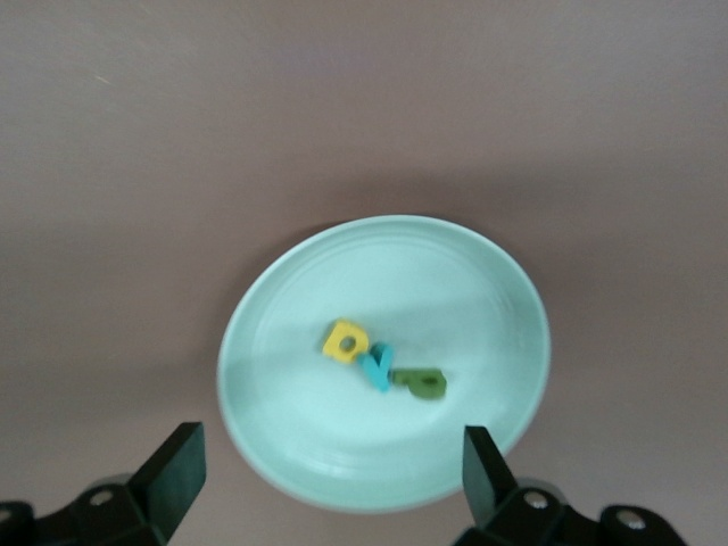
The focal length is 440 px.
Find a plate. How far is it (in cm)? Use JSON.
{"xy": [433, 290], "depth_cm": 27.1}
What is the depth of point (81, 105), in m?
0.221
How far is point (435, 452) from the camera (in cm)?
30.8
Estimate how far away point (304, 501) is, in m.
0.320
